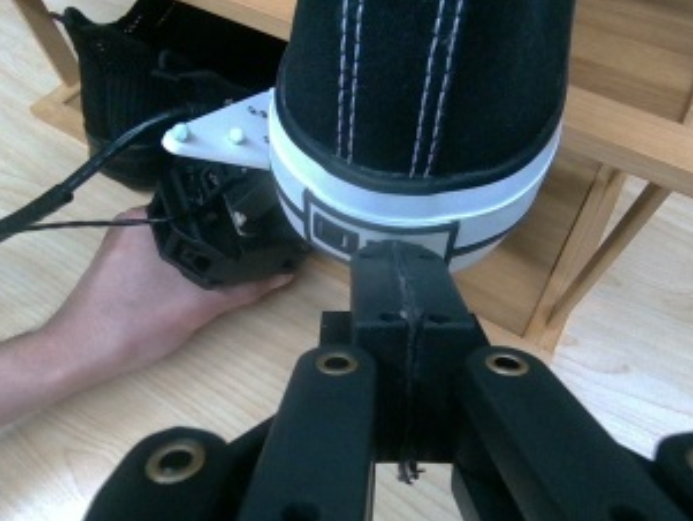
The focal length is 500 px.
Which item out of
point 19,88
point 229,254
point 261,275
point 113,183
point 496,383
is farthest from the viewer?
point 19,88

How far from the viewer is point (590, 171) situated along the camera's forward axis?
1.281 ft

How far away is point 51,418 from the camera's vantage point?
0.994ft

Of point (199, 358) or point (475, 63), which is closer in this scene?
point (475, 63)

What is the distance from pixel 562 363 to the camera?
318mm

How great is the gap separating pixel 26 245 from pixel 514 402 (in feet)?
1.316

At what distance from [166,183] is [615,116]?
20.6 cm

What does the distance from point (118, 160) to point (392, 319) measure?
328 millimetres

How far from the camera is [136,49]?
0.310 m

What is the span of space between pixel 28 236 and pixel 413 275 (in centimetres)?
37.5

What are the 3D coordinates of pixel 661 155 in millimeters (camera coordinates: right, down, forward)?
(98, -32, 155)

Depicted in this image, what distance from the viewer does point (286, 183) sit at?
0.145 meters

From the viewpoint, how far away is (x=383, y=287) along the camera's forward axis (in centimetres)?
9.2

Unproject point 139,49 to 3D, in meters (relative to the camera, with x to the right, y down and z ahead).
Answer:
(-0.129, -0.132, 0.310)

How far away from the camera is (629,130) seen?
0.527 ft

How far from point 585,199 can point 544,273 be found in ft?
0.252

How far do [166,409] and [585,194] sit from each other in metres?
0.332

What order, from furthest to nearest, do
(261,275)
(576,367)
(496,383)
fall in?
(576,367), (261,275), (496,383)

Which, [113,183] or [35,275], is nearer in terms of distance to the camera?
[35,275]

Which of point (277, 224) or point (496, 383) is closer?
point (496, 383)

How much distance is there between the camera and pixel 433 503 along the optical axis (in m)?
0.277

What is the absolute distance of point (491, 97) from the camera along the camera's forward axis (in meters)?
0.118

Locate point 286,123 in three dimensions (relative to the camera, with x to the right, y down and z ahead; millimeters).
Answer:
(-16, -38, 137)
